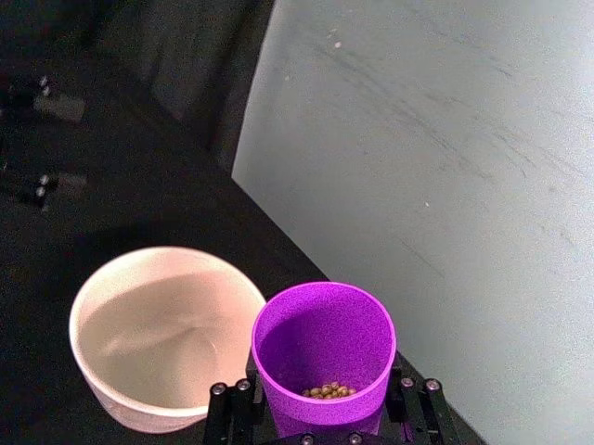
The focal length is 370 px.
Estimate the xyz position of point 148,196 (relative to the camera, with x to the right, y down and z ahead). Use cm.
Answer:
(-18.1, -3.3, 44.5)

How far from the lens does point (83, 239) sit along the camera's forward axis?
36.1cm

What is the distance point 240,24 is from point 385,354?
74.4 cm

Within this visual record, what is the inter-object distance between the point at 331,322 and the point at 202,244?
0.954ft

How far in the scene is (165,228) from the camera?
16.36 inches

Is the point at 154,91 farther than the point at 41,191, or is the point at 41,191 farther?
the point at 154,91

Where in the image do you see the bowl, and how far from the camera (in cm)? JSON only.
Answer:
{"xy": [159, 333], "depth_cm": 30.3}

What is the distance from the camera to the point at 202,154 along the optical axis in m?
0.561

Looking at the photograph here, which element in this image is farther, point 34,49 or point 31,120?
point 34,49

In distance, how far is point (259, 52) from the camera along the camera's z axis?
0.731 metres

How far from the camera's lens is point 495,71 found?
0.548m

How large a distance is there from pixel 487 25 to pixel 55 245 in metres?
0.636

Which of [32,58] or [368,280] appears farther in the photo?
[368,280]

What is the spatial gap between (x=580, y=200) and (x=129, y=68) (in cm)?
83.9

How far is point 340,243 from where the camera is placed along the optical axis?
2.650ft

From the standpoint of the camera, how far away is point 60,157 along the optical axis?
1.431 feet

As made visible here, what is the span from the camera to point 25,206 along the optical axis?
36.1cm

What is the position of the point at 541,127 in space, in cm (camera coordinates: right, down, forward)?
(35.6, -13.9, 52.6)
